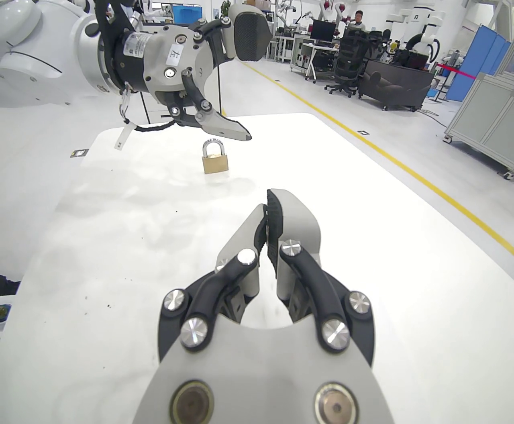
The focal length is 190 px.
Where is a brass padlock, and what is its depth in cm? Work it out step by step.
Location: (213, 162)
Edge pixels: (202, 157), (225, 154)
Size in the image = √((225 - 202)² + (157 - 154)²) = 23 px
Real size ≈ 4.1 cm
Depth = focal length · real size / size in the image = 190 · 4.1 / 23 = 33.9 cm
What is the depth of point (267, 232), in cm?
12.0
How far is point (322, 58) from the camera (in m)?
3.86
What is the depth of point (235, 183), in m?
0.34
